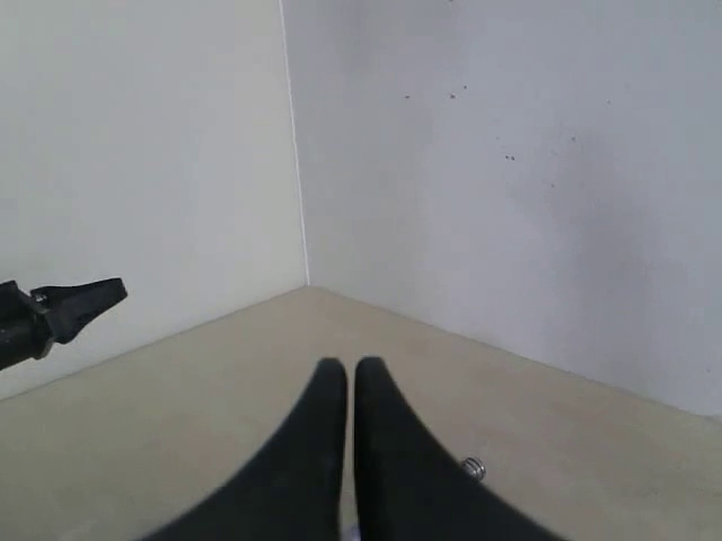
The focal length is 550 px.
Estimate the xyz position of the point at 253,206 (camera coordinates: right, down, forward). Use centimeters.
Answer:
(-22.8, -8.8, 119.2)

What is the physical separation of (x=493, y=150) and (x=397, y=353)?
1.220 ft

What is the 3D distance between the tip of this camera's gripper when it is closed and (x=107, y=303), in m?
0.52

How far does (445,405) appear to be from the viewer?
30.88 inches

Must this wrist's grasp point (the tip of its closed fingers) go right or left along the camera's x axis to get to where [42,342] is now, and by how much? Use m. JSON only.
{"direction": "left", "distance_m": 0.292}

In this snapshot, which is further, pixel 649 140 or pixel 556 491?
pixel 649 140

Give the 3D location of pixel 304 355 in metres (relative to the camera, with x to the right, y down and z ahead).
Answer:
(-0.097, 0.190, 0.975)

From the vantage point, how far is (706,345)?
2.221ft

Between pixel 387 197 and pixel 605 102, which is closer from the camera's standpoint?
pixel 605 102

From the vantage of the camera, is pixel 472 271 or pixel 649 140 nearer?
pixel 649 140

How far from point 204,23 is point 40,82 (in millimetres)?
315

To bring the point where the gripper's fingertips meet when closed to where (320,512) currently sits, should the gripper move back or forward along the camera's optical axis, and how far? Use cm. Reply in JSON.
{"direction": "back", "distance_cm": 5.5}

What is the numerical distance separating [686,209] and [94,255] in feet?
2.97

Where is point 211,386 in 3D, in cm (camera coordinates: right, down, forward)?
(-23.9, 22.4, 90.3)

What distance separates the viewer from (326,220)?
1216mm

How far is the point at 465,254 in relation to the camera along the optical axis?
3.060ft

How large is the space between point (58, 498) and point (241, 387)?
29.0 cm

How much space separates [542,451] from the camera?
66.8cm

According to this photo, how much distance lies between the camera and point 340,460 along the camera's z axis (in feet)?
0.27

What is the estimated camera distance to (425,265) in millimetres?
1009

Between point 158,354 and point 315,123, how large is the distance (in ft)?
1.81

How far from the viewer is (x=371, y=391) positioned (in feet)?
0.33

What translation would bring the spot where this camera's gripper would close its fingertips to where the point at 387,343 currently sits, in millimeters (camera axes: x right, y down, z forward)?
(51, 139, 873)

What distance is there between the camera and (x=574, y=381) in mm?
811

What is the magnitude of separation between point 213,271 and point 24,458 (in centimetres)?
48.5

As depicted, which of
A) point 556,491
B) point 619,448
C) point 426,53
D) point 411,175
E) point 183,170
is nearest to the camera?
point 556,491

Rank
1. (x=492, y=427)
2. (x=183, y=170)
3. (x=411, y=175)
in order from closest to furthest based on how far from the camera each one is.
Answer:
(x=492, y=427), (x=411, y=175), (x=183, y=170)
